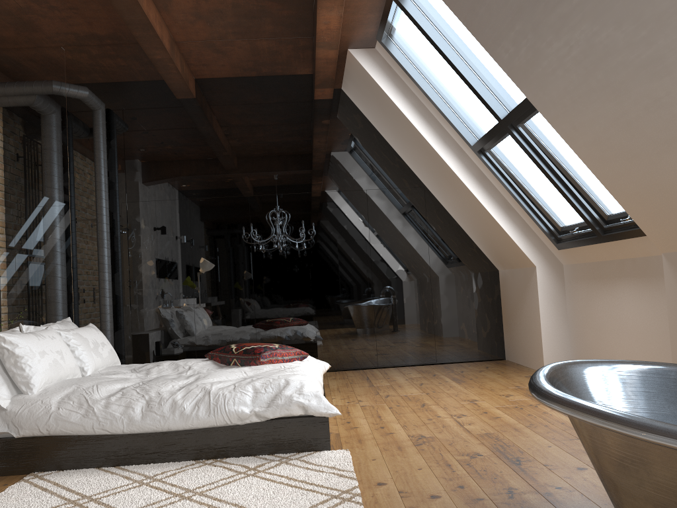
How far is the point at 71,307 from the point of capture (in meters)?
5.48

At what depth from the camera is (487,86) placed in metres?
4.49

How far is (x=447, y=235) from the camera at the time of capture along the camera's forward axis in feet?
21.8

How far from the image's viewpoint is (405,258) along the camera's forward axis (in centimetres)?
660

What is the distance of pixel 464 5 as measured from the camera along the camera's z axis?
345 centimetres

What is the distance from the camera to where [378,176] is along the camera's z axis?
21.8ft

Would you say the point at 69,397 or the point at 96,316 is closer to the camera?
the point at 69,397

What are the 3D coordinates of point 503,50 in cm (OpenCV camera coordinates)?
(97, -119, 344)

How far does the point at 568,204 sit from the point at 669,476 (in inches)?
145

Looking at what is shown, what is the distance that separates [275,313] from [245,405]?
3.24m

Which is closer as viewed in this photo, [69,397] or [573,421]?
[573,421]

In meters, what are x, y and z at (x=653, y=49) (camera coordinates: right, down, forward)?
(1.34, -0.87, 2.50)

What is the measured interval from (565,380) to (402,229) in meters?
4.71

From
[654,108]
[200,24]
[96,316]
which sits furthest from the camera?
[96,316]

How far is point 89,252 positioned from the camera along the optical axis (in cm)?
644

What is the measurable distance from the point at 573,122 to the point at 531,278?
8.46 feet

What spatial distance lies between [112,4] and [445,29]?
2.75m

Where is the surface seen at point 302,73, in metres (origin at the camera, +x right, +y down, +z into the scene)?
(-0.41, -2.05, 6.64)

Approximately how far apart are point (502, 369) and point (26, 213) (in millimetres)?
4554

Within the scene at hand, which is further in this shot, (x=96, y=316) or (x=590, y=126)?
(x=96, y=316)

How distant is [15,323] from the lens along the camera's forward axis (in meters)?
4.42

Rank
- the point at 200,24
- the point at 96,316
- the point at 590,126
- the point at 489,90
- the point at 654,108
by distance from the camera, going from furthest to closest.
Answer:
the point at 96,316
the point at 200,24
the point at 489,90
the point at 590,126
the point at 654,108

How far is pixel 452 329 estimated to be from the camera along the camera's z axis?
658 centimetres
